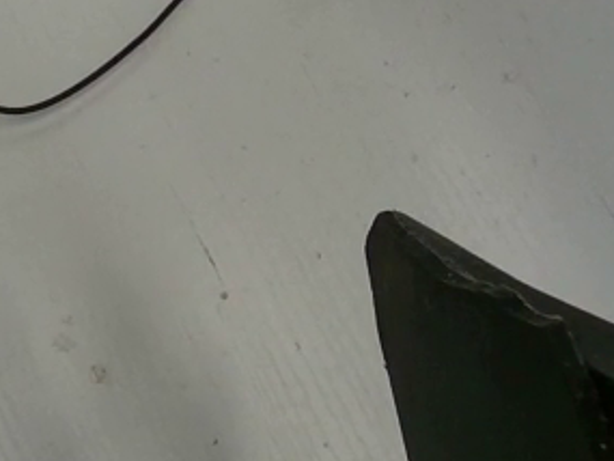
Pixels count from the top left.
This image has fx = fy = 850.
Prompt: Is distance camera to the spot at [571, 289] smaller than 0.2 m? Yes or no?
Response: No

Prompt: distance from camera to the spot at [61, 332]? No need to be exact.
Response: 0.27 m

Prompt: Measure how much further back the spot at [563, 29] is relative to the spot at [95, 210]. No need to be exact.
Response: 0.04 m

Prompt: I want to know how far the spot at [276, 173] is from the camera. No need to be exact.
Response: 0.29 m

Prompt: what is distance of the spot at [453, 175] to the camera
No need to be exact.
Response: 0.30 m

Prompt: What is the distance between the camera and the spot at [580, 65]? No need to be exact.
Response: 0.32 m

Prompt: Can you measure the spot at [95, 210] to the spot at [61, 332]? No need to be exact.
Response: 0.04 m

